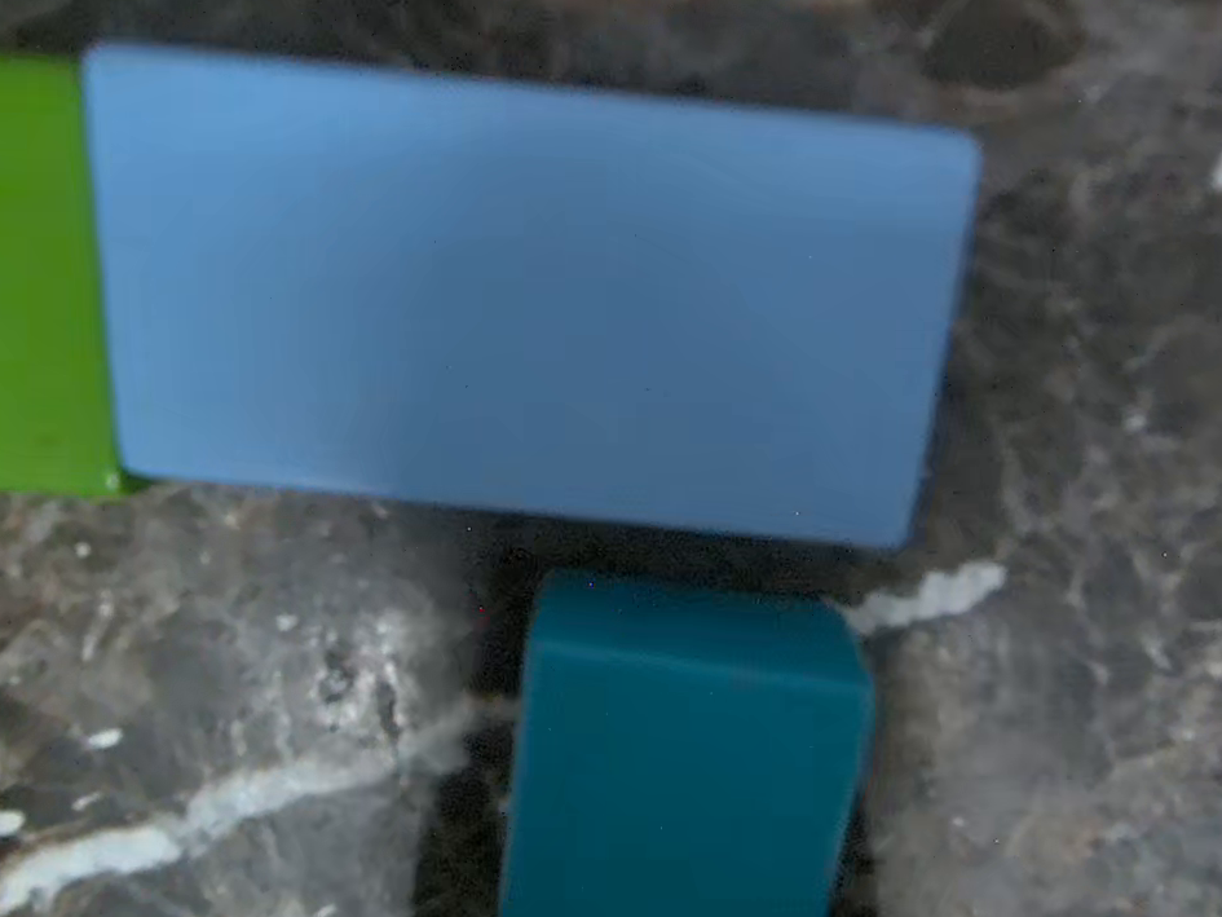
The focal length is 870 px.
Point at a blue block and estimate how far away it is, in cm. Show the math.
Pixel: (454, 290)
Edge pixels: (101, 256), (945, 341)
Size in the image = √((945 - 101)² + (341 - 256)²) = 848 px
Physical size ≈ 5.9 cm
Depth = focal length · physical size / size in the image = 870 · 5.9 / 848 = 6.1 cm
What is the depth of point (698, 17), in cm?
7.0
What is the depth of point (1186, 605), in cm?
8.4
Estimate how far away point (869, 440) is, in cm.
6.4
